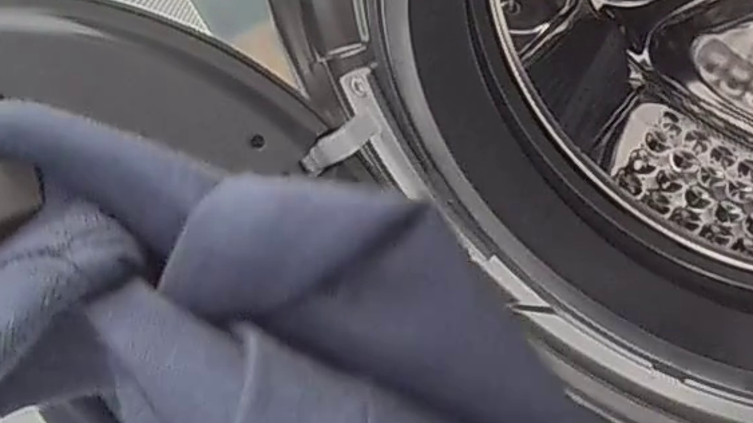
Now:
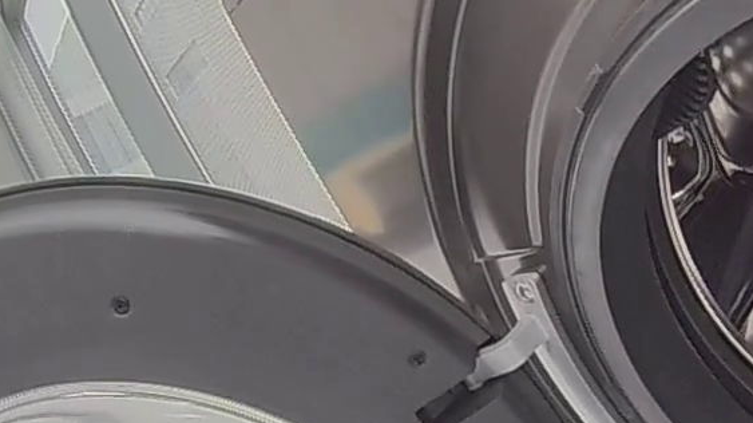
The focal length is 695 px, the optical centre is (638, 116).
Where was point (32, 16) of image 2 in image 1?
out of view
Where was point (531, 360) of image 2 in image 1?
[364, 148]
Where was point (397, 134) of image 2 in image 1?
out of view
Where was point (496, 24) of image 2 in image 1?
out of view
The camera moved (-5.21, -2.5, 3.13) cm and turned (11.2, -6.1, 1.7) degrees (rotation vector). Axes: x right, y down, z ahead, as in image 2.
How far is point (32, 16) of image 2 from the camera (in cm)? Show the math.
Same point in image 1: out of view, so can't triangulate
Depth by eye ~ 269.6 cm
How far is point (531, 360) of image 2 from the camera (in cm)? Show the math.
Same point in image 1: (364, 148)
Lens distortion: too large to triangulate
Depth by eye ~ 32.7 cm
